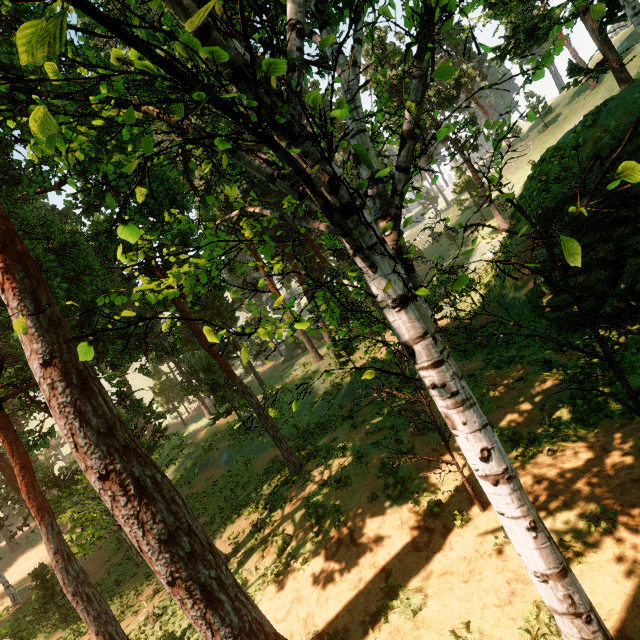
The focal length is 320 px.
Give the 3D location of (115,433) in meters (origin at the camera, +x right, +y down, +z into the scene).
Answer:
(-4.18, 2.32, 6.54)

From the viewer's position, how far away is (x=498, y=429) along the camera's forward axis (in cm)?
1156

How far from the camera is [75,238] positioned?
1086 cm

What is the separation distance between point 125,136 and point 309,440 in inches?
814

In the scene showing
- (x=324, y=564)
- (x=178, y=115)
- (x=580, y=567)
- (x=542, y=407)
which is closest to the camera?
(x=178, y=115)

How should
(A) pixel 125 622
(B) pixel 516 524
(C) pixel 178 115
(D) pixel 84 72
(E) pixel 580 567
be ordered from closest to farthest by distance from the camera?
(C) pixel 178 115 → (B) pixel 516 524 → (D) pixel 84 72 → (E) pixel 580 567 → (A) pixel 125 622

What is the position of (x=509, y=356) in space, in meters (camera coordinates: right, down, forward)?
(9.05, 1.74, 15.29)

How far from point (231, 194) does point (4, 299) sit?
19.3 ft

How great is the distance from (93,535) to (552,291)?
79.9 feet

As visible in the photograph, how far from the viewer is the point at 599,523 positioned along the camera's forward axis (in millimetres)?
6832

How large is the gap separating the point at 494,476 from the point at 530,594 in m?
4.20

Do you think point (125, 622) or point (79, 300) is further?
point (125, 622)

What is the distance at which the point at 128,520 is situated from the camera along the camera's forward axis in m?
6.25

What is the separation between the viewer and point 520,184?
41.9 m

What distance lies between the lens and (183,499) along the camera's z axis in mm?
6953

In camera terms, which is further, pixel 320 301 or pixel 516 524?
pixel 320 301

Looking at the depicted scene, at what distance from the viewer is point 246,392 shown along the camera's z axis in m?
16.8

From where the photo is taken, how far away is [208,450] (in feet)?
109

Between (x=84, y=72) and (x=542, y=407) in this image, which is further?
(x=542, y=407)

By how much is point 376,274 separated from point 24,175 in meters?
11.1

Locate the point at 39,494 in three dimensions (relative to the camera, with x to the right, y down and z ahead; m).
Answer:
(-9.09, 5.66, 10.38)

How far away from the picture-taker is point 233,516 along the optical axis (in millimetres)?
17031

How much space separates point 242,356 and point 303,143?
2942mm
